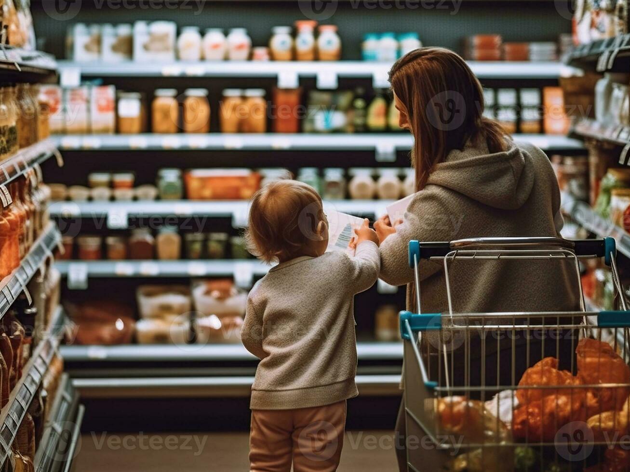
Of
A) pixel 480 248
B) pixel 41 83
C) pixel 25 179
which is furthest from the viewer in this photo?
pixel 41 83

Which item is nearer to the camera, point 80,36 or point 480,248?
point 480,248

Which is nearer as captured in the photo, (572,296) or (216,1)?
(572,296)

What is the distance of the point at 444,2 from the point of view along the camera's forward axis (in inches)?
179

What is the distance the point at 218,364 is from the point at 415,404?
263 centimetres

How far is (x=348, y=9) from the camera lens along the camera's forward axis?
180 inches

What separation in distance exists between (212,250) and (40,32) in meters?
1.36

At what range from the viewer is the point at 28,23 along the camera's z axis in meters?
3.43

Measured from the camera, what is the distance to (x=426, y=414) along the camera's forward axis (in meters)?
1.67

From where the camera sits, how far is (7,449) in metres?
2.39

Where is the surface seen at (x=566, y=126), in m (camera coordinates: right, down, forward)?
(1.18, -0.51, 4.45)

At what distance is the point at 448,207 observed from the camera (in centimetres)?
224

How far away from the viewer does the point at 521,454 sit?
1734mm

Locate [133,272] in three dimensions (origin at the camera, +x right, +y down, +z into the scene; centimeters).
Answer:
(-82, 17, 424)

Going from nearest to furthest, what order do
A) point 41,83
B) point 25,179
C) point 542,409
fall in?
point 542,409 → point 25,179 → point 41,83

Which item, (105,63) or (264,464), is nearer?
(264,464)

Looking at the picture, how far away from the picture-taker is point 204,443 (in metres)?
3.93

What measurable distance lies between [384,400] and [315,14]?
1.87 meters

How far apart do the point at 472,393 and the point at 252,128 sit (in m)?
2.36

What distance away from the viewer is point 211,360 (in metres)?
4.28

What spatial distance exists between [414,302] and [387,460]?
1532 mm

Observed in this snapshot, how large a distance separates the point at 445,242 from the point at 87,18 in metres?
2.99

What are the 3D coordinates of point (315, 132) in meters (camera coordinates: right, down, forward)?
(0.00, -0.48, 4.37)
